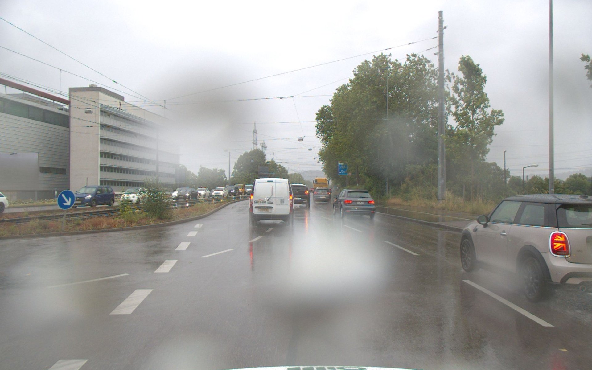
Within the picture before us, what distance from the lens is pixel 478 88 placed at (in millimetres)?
28372

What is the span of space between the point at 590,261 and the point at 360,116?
140 feet

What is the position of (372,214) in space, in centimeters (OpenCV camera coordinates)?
(351, 153, 2438)

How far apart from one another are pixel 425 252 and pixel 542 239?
16.8 feet

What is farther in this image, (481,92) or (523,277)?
(481,92)

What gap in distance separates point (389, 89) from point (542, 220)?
43.3m

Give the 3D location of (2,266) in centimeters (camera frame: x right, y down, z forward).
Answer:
(-873, 235, 1454)

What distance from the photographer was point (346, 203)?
78.1 ft

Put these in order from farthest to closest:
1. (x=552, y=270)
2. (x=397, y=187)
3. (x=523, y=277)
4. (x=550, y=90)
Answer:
(x=397, y=187), (x=550, y=90), (x=523, y=277), (x=552, y=270)

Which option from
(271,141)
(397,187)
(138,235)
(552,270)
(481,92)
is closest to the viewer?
(552,270)

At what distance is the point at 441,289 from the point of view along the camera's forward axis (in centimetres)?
756

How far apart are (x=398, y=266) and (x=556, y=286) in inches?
140

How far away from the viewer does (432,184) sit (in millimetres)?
36080

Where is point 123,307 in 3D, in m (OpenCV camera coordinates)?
(-2.30, 1.54, 6.45)

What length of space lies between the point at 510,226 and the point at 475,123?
21691 millimetres

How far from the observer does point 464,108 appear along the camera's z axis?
95.3 ft

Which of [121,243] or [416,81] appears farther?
[416,81]

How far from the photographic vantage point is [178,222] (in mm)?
19292

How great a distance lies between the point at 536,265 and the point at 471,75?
24.4m

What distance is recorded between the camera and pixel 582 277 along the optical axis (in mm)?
5971

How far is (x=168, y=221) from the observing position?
1896cm

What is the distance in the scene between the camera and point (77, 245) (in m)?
15.5

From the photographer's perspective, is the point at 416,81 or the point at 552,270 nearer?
the point at 552,270
